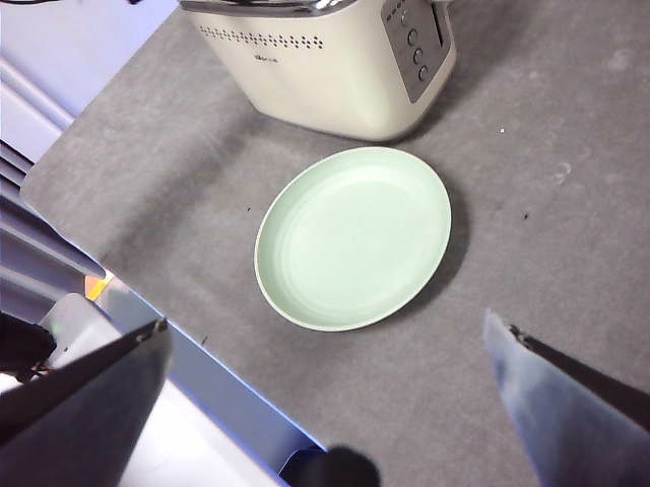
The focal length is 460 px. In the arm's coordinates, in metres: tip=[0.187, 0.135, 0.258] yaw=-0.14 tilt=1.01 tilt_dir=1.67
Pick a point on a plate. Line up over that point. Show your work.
Plate: pixel (352, 237)
Going straight down, the gripper lands at: (451, 466)
Error right in the image ≈ -0.067 m
Error up in the image ≈ 0.207 m
Image right, in the arm's axes = (cos(yaw), sin(yaw)) = (cos(-0.14), sin(-0.14)) = (0.990, -0.140)
Image up, in the arm's axes = (-sin(yaw), cos(yaw)) = (0.140, 0.990)
Move = error right × image right + error up × image up = -0.067 × (0.990, -0.140) + 0.207 × (0.140, 0.990) = (-0.037, 0.214) m
Target = tip + move = (0.187, 0.135) + (-0.037, 0.214) = (0.150, 0.349) m
Distance to move = √((-0.037)² + 0.214²) = 0.217 m
Lined up to begin with (within 0.02 m)? 0.217 ≥ 0.02, so no
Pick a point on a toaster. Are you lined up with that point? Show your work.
Toaster: pixel (350, 68)
Going straight down, the gripper lands at: (451, 466)
Error right in the image ≈ -0.029 m
Error up in the image ≈ 0.300 m
Image right, in the arm's axes = (cos(yaw), sin(yaw)) = (cos(-0.14), sin(-0.14)) = (0.990, -0.140)
Image up, in the arm's axes = (-sin(yaw), cos(yaw)) = (0.140, 0.990)
Move = error right × image right + error up × image up = -0.029 × (0.990, -0.140) + 0.300 × (0.140, 0.990) = (0.013, 0.301) m
Target = tip + move = (0.187, 0.135) + (0.013, 0.301) = (0.200, 0.436) m
Distance to move = √(0.013² + 0.301²) = 0.301 m
Lined up (within 0.02 m)? 0.301 ≥ 0.02, so no
